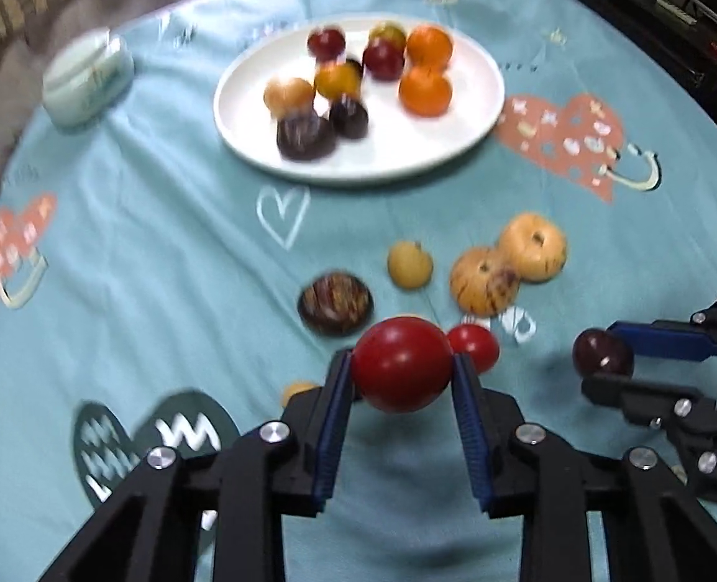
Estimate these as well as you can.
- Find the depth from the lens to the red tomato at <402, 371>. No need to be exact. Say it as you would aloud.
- Eleven centimetres.
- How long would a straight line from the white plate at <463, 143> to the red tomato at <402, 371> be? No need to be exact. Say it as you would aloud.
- Nineteen centimetres.
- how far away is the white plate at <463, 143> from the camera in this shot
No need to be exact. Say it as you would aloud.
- Twenty-four centimetres.
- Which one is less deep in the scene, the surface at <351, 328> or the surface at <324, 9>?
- The surface at <351, 328>.
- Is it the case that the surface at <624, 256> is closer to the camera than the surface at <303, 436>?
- No.
